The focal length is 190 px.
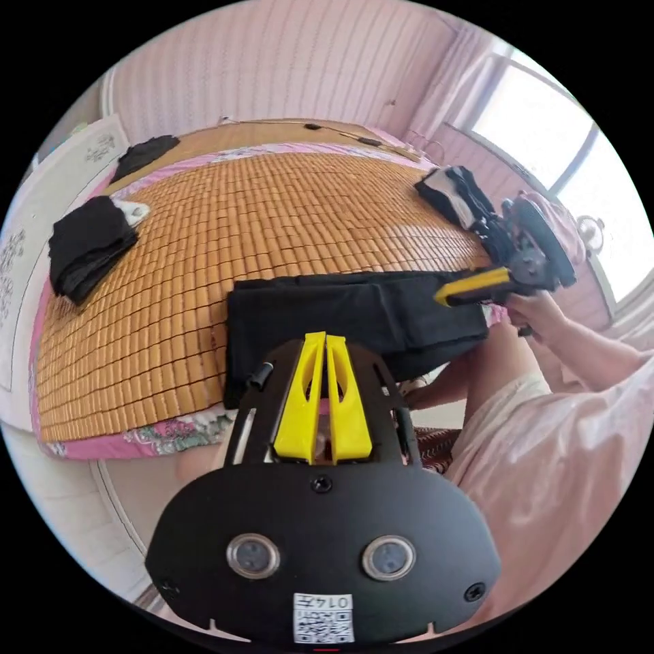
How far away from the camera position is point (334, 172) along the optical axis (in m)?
0.584

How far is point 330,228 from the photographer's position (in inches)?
17.47

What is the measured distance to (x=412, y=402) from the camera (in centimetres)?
77.8

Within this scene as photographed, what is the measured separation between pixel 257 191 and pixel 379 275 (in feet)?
1.479

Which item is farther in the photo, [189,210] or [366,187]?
[366,187]

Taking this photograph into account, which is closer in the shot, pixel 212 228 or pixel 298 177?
pixel 212 228

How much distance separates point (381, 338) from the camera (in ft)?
1.073

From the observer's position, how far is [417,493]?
1.62 inches

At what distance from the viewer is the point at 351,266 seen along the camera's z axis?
406 millimetres

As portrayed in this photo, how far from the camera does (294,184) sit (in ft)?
1.652

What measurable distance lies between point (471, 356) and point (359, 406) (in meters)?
0.587

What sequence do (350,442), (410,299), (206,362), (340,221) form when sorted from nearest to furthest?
(350,442) → (206,362) → (410,299) → (340,221)

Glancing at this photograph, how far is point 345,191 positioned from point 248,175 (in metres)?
0.347

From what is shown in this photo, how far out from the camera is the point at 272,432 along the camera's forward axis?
0.209 feet

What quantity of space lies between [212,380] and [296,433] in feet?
0.875

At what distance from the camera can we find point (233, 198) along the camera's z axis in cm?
43.3

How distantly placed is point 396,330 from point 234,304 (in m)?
0.285

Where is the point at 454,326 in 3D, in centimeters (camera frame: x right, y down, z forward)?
(28.2, -1.5, 37.8)

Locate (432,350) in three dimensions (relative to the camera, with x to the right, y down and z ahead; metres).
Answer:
(0.207, 0.034, 0.347)

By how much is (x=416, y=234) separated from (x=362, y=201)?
0.200 m

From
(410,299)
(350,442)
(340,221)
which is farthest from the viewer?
(340,221)

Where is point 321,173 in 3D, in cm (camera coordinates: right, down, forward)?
(-2.8, -58.9, 56.1)

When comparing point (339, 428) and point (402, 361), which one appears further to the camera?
point (402, 361)
